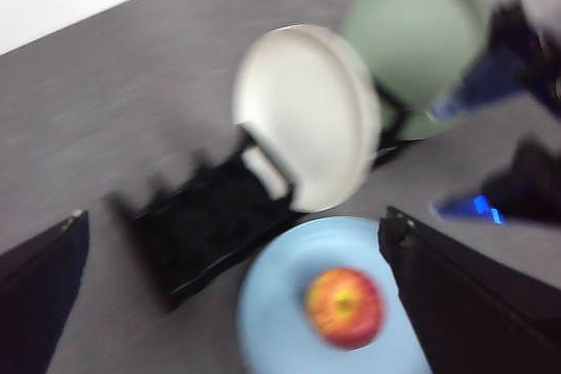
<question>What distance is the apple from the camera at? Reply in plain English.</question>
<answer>I'd estimate 430 millimetres.</answer>
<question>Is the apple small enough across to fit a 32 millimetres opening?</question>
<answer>no</answer>
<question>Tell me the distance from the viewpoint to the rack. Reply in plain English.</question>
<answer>The camera is 540 millimetres from the rack.</answer>
